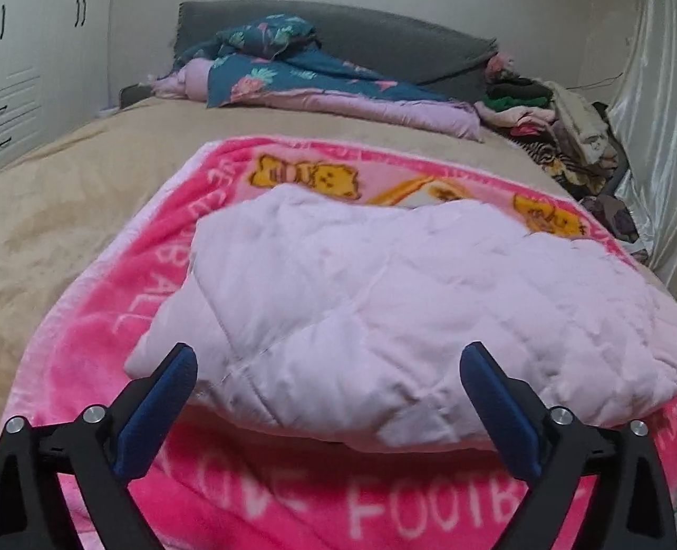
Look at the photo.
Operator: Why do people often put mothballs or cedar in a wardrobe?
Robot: To keep moths away
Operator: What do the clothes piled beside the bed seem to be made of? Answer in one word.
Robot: Fabric
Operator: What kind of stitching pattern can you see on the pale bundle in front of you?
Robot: It has quilted stitching that forms diamond-like shapes.
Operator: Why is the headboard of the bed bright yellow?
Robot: The headboard isn't yellow; it's dark grey.
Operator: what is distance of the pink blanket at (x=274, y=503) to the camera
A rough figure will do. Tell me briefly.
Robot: Roughly 0.17 m.
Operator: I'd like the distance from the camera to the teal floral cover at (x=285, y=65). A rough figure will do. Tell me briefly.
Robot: I'd say 1.19 m.
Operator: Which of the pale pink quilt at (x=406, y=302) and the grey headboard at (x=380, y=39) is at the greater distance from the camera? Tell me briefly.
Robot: The grey headboard is more distant.
